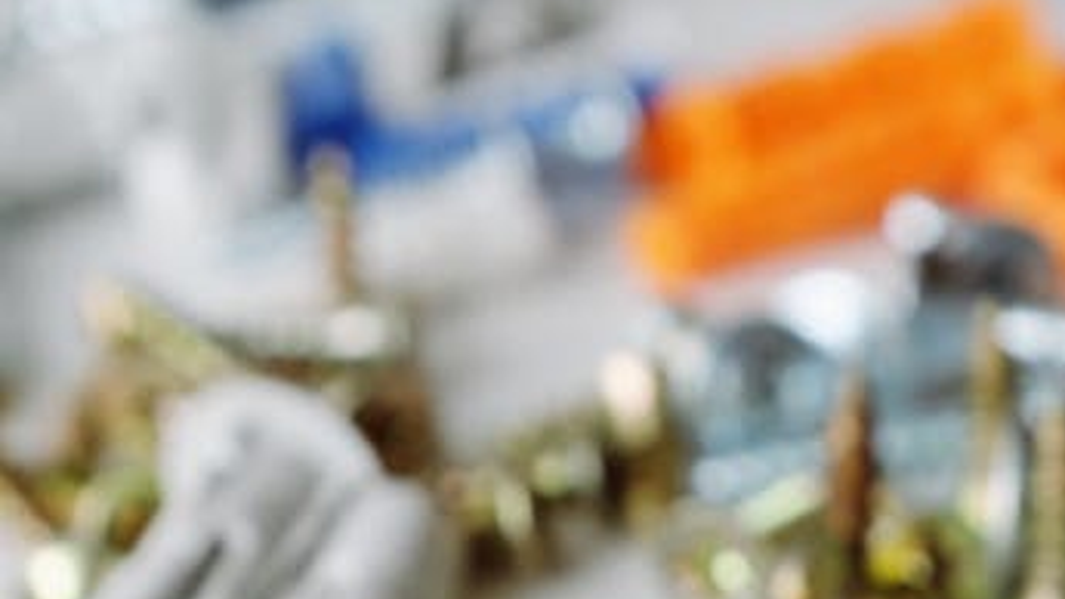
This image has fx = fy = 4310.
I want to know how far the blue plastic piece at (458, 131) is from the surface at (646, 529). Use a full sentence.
The direct distance between the blue plastic piece at (458, 131) and the surface at (646, 529) works out to 48 millimeters.
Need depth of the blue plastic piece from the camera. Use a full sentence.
The distance between the camera and the blue plastic piece comes out to 310 millimeters.
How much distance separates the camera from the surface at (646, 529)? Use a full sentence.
From the lens, the surface at (646, 529) is about 276 millimeters away.
